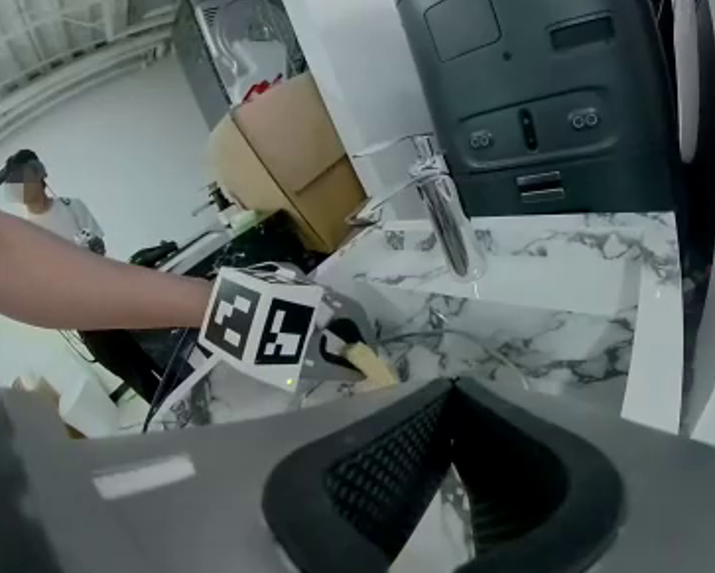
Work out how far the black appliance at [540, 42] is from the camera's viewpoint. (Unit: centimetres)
34.3
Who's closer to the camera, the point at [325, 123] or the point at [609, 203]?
point at [609, 203]
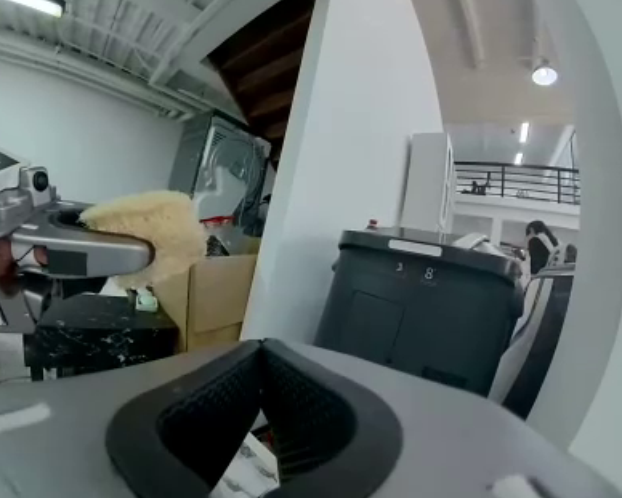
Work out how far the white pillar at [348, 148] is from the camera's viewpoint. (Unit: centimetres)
100.3
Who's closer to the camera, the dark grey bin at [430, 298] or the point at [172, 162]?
dark grey bin at [430, 298]
